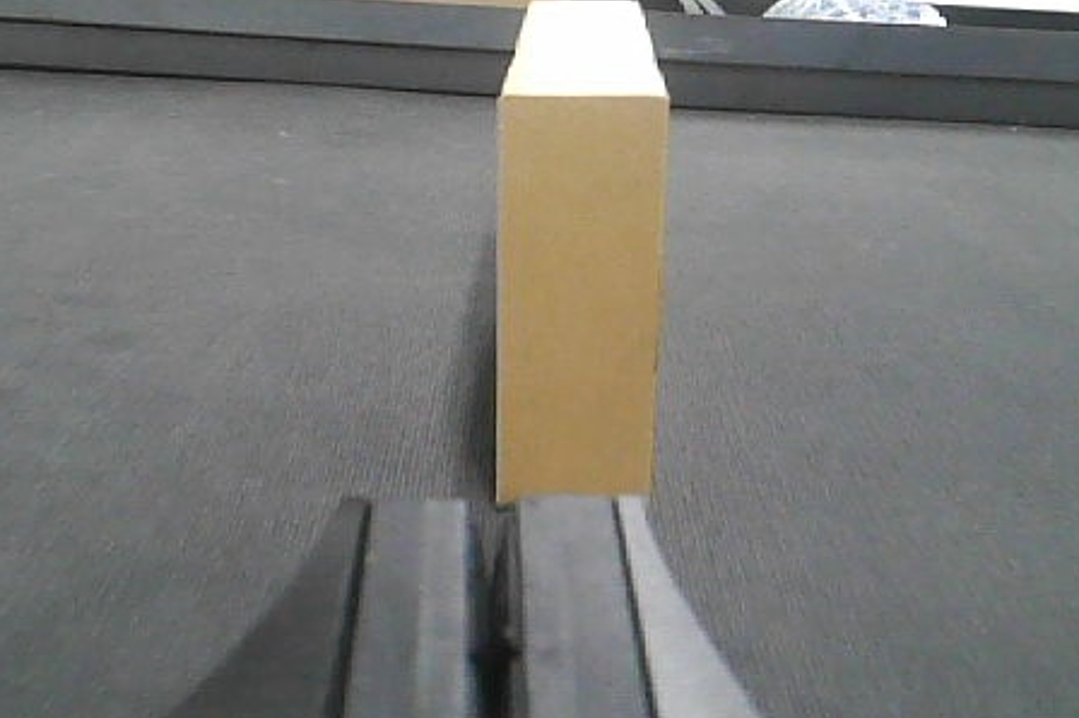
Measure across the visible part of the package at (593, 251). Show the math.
True size: about 5.5 cm
Edge pixels: (497, 251), (663, 251)
Apparent size = 663 - 497 = 166 px
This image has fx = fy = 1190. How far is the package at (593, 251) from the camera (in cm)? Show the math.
Distance from the camera = focal length * true size / apparent size = 1190 * 5.5 / 166 = 39.4 cm
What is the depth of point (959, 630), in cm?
37.3
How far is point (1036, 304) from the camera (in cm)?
64.9
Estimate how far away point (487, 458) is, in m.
0.451
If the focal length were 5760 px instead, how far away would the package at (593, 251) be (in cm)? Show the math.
Distance from the camera = focal length * true size / apparent size = 5760 * 5.5 / 166 = 190.8 cm
